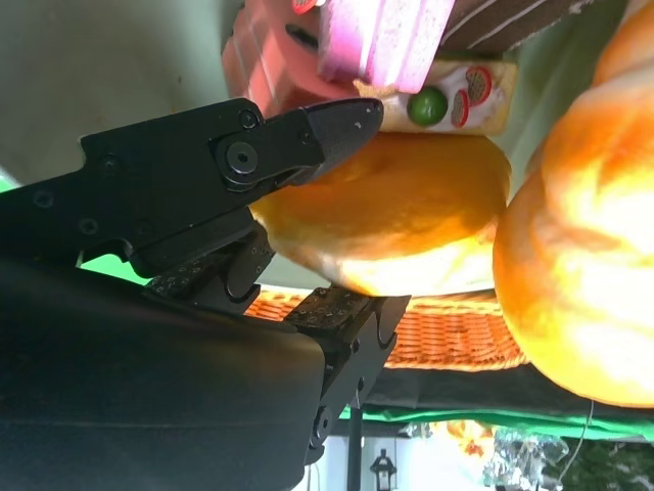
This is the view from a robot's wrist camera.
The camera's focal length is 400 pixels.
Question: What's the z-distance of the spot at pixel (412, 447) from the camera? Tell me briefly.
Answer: The spot at pixel (412, 447) lies at roughly 1.644 m from the camera.

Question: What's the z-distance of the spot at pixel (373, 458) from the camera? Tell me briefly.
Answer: The spot at pixel (373, 458) lies at roughly 1.432 m from the camera.

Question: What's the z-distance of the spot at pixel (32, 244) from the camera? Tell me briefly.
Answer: The spot at pixel (32, 244) lies at roughly 0.062 m from the camera.

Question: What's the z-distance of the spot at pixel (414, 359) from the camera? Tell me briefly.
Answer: The spot at pixel (414, 359) lies at roughly 0.382 m from the camera.

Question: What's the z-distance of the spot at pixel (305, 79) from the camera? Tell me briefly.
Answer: The spot at pixel (305, 79) lies at roughly 0.121 m from the camera.

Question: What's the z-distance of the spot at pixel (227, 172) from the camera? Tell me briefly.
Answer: The spot at pixel (227, 172) lies at roughly 0.079 m from the camera.

